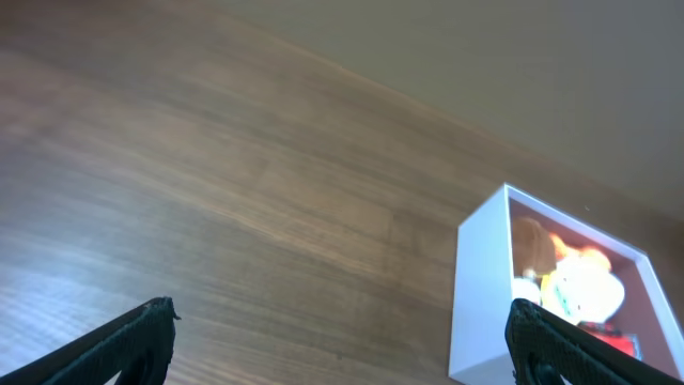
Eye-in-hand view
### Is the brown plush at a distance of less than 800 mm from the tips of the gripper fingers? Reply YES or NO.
YES

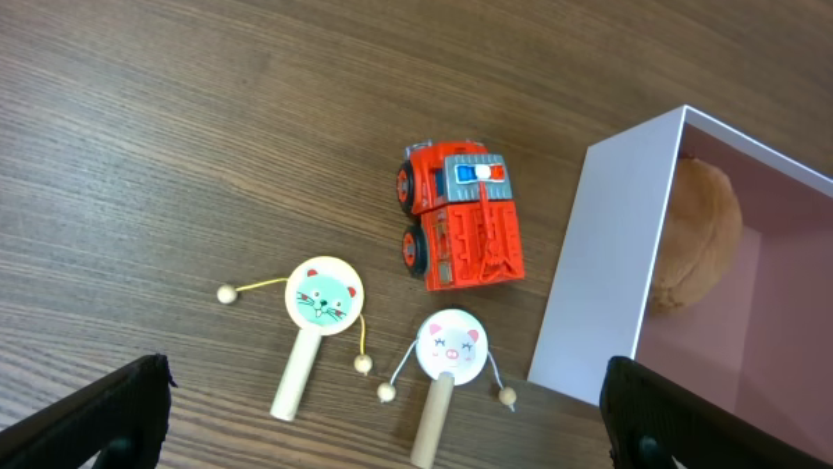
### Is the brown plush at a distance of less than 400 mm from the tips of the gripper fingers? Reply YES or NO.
YES

